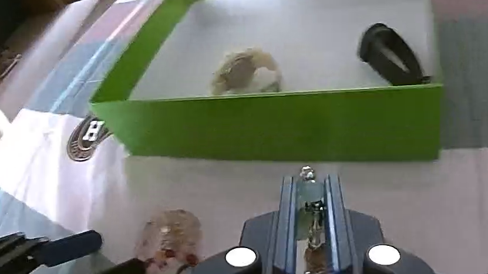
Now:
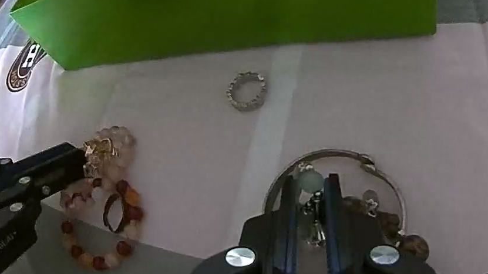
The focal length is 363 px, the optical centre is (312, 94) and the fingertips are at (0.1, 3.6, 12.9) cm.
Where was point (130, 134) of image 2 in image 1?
[195, 217]
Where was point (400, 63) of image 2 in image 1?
[410, 183]
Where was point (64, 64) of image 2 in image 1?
[132, 149]
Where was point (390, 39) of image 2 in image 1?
[404, 163]
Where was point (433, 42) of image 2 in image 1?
[436, 166]
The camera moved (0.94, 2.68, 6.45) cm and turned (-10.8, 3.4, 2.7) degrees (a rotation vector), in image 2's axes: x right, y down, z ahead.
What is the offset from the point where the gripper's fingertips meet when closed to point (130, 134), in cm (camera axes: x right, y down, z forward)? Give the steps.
Match in image 1: (195, 217)
Lens distortion: too large to triangulate
Estimated depth ≈ 19.3 cm
Right of the camera ≈ -10.7 cm
Down from the camera ≈ 2.3 cm
From the fingertips = (right, down, depth) - fingertips = (-10.7, 2.3, 19.3) - (0.1, 3.6, 12.9) = (-10.8, -1.3, 6.4) cm
Would closing now pinch that exact spot? no
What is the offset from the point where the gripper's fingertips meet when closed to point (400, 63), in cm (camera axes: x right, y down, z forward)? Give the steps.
Match in image 1: (410, 183)
Lens distortion: too large to triangulate
Estimated depth ≈ 17.9 cm
Right of the camera = (x - centre x) * depth / focal length = (400 - 312) * 17.9 / 363 = 4.3 cm
Down from the camera = (y - centre y) * depth / focal length = (63 - 94) * 17.9 / 363 = -1.5 cm
From the fingertips = (right, down, depth) - fingertips = (4.3, -1.5, 17.9) - (0.1, 3.6, 12.9) = (4.2, -5.1, 5.0) cm
Would closing now pinch that exact spot? no
